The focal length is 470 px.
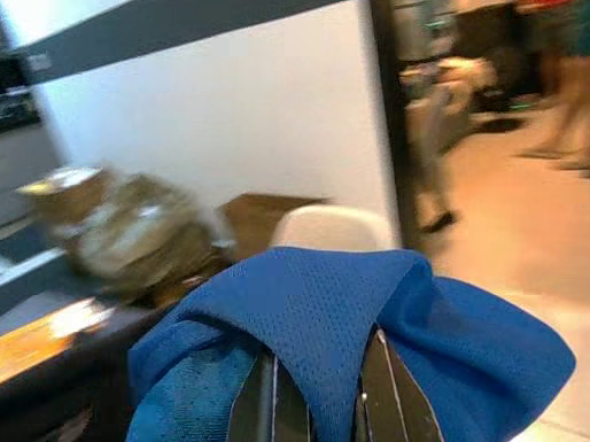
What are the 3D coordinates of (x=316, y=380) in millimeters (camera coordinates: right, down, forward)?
(4, 28, 81)

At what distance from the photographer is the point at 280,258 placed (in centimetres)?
11.8

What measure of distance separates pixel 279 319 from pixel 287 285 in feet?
0.04

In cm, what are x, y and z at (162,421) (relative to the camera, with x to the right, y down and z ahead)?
(-2.9, 4.4, 10.2)

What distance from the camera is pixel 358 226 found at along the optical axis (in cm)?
71.0

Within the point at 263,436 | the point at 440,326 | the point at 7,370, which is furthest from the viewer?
the point at 7,370

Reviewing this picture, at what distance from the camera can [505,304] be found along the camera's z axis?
13.9 centimetres

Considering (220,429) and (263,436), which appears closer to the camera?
(263,436)

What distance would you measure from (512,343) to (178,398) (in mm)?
82

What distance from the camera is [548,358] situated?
120mm

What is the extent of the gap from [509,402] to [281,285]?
61 millimetres

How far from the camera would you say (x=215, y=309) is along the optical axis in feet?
0.34

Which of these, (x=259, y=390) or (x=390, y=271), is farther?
(x=390, y=271)

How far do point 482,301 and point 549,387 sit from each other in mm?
29

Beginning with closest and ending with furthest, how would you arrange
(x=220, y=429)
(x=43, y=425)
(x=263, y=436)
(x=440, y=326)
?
(x=263, y=436)
(x=220, y=429)
(x=440, y=326)
(x=43, y=425)

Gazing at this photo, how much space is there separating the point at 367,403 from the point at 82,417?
318 mm

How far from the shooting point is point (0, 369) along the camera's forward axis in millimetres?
597

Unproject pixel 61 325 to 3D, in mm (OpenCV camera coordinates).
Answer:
(-328, 147, 656)

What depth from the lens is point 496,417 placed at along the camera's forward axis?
0.11 m

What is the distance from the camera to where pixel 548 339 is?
0.420 ft

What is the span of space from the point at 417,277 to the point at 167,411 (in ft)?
0.22

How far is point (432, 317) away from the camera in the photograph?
12.0 cm
